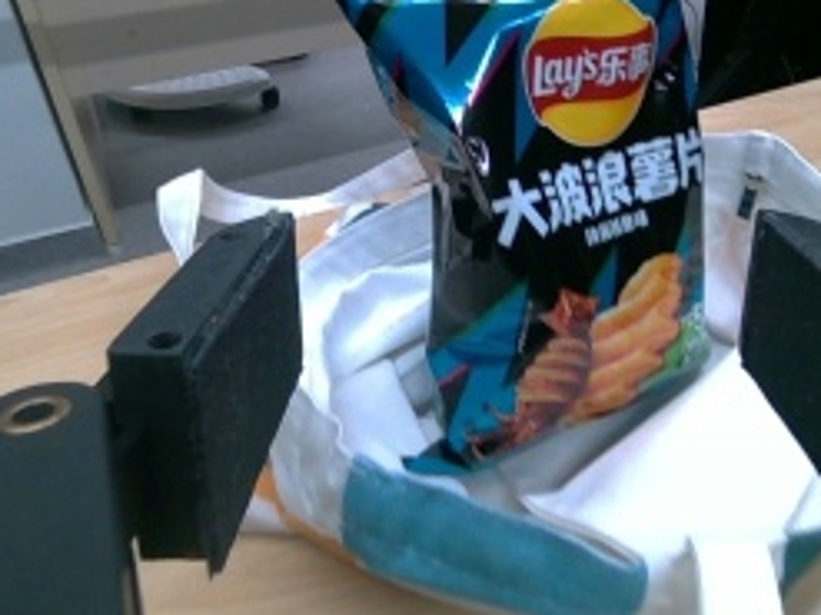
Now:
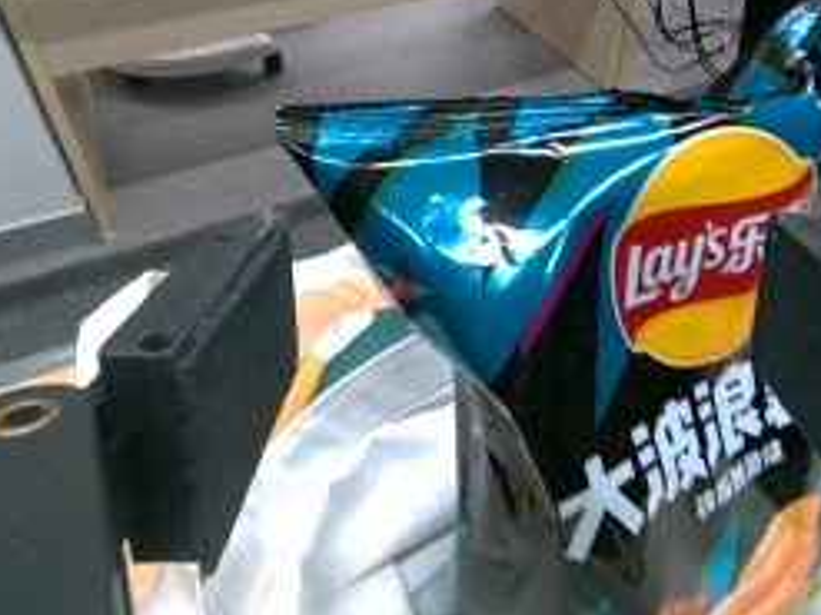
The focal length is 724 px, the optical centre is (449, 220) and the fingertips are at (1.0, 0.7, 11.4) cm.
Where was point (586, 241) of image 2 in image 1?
[506, 51]
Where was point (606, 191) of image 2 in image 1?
[519, 23]
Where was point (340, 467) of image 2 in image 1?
[348, 286]
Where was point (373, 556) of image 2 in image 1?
[373, 351]
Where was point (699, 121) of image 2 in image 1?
out of view
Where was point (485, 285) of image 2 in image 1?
[446, 67]
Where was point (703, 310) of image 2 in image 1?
[586, 108]
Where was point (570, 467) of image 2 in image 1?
[499, 179]
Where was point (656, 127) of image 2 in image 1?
out of view
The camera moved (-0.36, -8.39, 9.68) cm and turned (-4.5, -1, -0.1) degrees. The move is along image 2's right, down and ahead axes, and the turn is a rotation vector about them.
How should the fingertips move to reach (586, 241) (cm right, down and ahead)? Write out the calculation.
Same point in image 1: (506, 51)
Lens distortion: small
Corrected for the turn = (506, 51) rotated by (4.5, 1, 0.1) degrees = (520, -10)
Disparity in y = -10 − 241 = -251 px
Pixels from centre = -10 − 220 = -230 px
Depth = (focal length × move down − pixels from centre × move ahead) / disparity = (724 × (-8.39) − (-230) × 9.68) / (-251) = (-6074.36 − (-2226.4)) / (-251) = -3847.96 / (-251) = 15.3 cm
Right of the camera = (x − centre x) × depth / focal length = (586 − 449) × 15.3 / 724 = 2.9 cm
Down from the camera = (y − centre y) × depth / focal length = (241 − 220) × 15.3 / 724 = 0.4 cm
Offset = (right, down, depth) − fingertips = (2.9, 0.4, 15.3) − (1.0, 0.7, 11.4) = (1.9, -0.3, 3.9) cm
Between the fingers? no
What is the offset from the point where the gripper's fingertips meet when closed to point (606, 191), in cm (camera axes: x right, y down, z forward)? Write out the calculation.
Same point in image 1: (519, 23)
Lens distortion: small
Corrected for the turn = (519, 23) rotated by (4.5, 1, 0.1) degrees = (534, -40)
Disparity in y = -40 − 191 = -231 px
Pixels from centre = -40 − 220 = -260 px
Depth = (focal length × move down − pixels from centre × move ahead) / disparity = (724 × (-8.39) − (-260) × 9.68) / (-231) = (-6074.36 − (-2516.8)) / (-231) = -3557.56 / (-231) = 15.4 cm
Right of the camera = (x − centre x) × depth / focal length = (606 − 449) × 15.4 / 724 = 3.3 cm
Down from the camera = (y − centre y) × depth / focal length = (191 − 220) × 15.4 / 724 = -0.6 cm
Offset = (right, down, depth) − fingertips = (3.3, -0.6, 15.4) − (1.0, 0.7, 11.4) = (2.3, -1.3, 4.0) cm
Between the fingers? no
